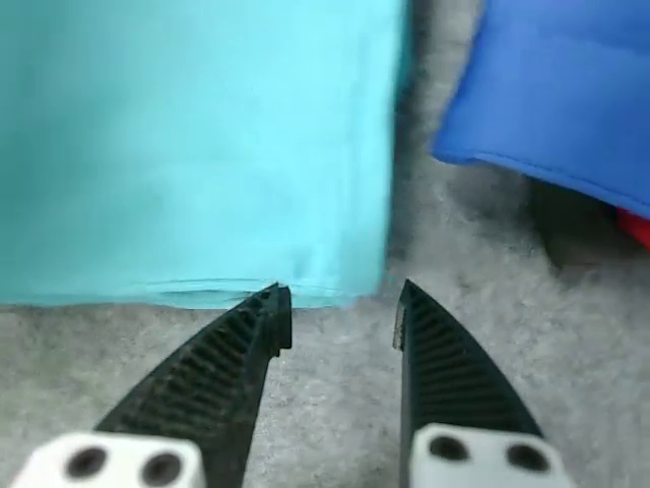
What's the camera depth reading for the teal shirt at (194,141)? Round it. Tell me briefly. Looks like 18 cm.
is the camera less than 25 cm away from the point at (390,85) yes
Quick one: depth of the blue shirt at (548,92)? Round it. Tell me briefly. The blue shirt at (548,92) sits about 12 cm away.
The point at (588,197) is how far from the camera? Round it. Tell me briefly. 15 cm from the camera.
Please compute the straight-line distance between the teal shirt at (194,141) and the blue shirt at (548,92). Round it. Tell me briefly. Approximately 12 cm.
